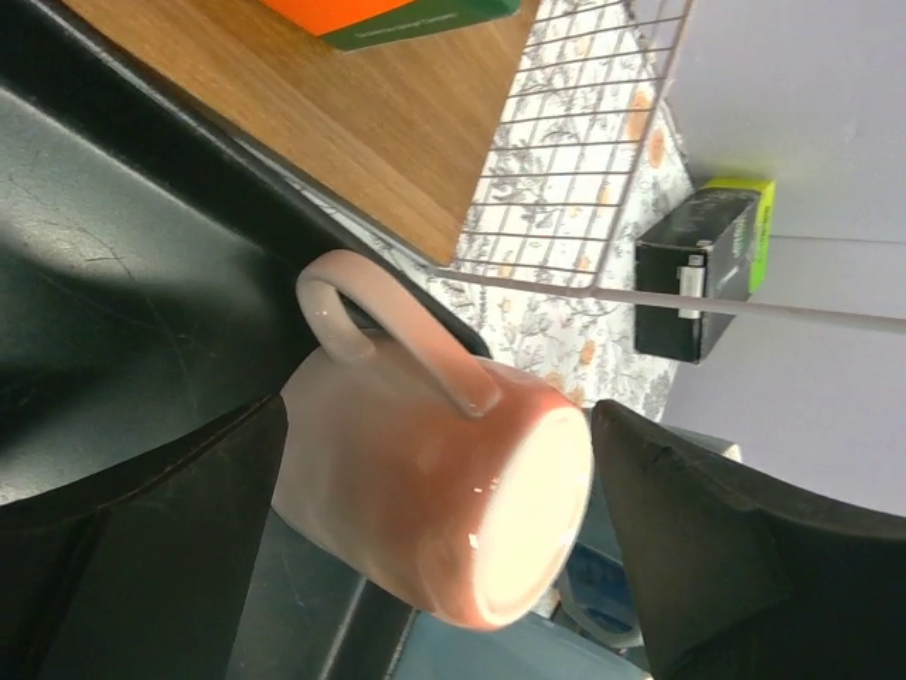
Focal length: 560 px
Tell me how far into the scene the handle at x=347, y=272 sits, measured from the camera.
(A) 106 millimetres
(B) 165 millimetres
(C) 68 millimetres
B
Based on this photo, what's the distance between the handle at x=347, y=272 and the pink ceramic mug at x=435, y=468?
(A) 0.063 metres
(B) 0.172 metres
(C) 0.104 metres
A
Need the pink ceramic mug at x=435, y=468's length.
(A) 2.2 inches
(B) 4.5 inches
B
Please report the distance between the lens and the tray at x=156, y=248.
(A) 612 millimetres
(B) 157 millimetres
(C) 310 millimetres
B
